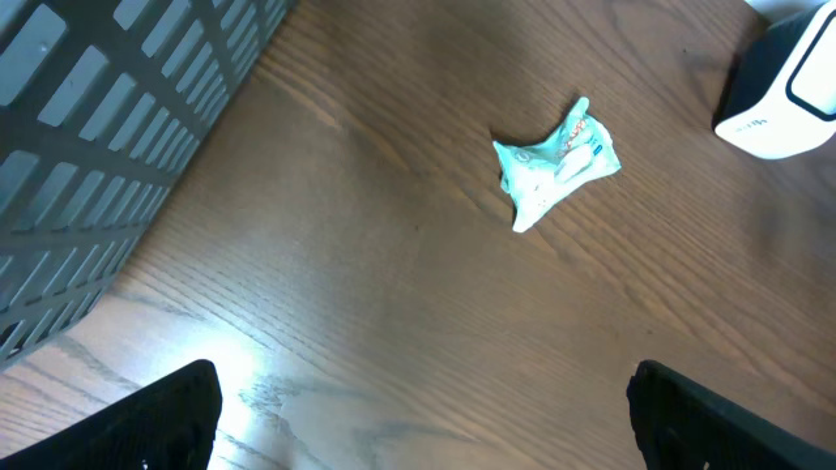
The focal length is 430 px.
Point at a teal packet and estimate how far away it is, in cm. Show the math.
Pixel: (546, 169)
Opposite edges: (502, 189), (608, 135)
Span in the image = √((608 - 502)² + (189 - 135)²) = 119 px
Real span ≈ 10.4 cm
Depth = focal length · real span / span in the image = 430 · 10.4 / 119 = 37.6 cm
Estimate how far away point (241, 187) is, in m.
0.334
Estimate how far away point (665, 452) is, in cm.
7.9
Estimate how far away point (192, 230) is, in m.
0.326
